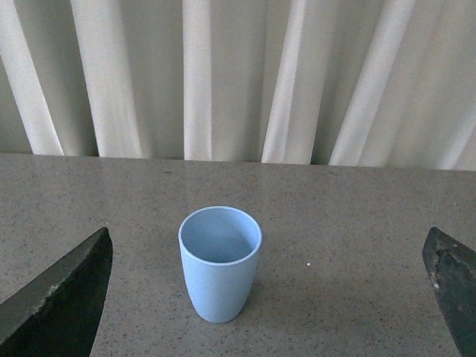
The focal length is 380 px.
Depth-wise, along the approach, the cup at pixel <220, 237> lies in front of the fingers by 0.232 metres.
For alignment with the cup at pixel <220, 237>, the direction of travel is left.
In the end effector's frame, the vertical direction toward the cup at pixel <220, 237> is down.
